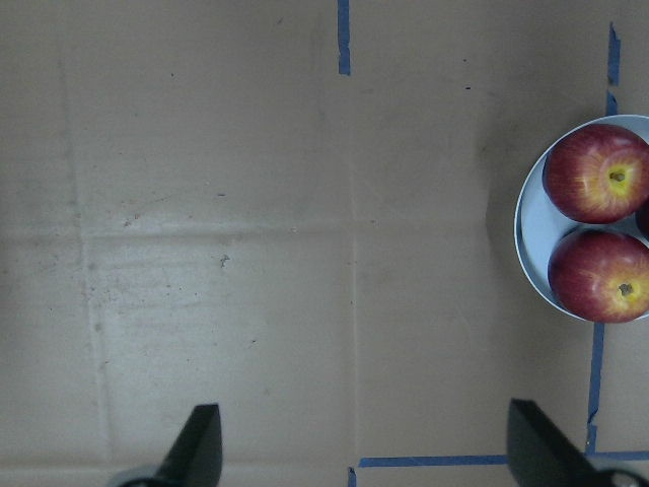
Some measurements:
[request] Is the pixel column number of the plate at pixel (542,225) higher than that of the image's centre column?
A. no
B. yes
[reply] B.
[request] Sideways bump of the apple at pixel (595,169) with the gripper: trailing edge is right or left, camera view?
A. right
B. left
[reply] B.
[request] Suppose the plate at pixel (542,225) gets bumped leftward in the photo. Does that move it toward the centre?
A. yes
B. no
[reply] A.
